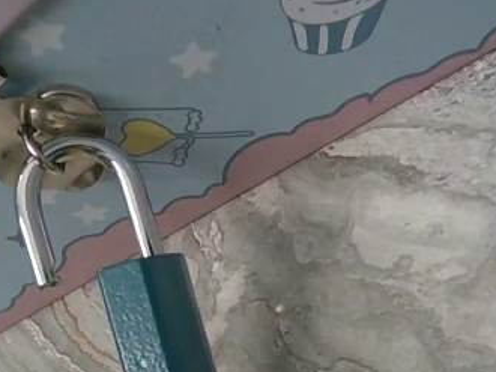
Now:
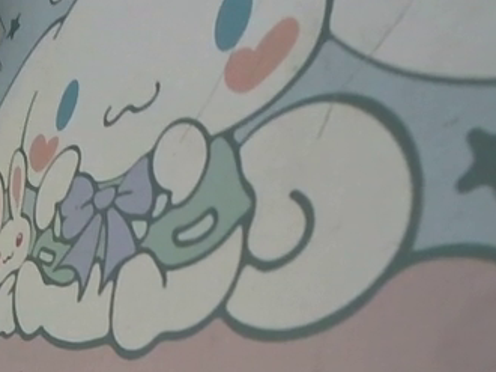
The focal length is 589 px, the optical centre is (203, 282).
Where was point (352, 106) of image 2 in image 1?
out of view
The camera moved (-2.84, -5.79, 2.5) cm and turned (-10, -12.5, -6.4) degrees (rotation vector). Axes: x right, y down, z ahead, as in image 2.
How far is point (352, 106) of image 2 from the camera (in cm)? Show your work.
Same point in image 1: out of view, so can't triangulate
Depth ≈ 4.6 cm
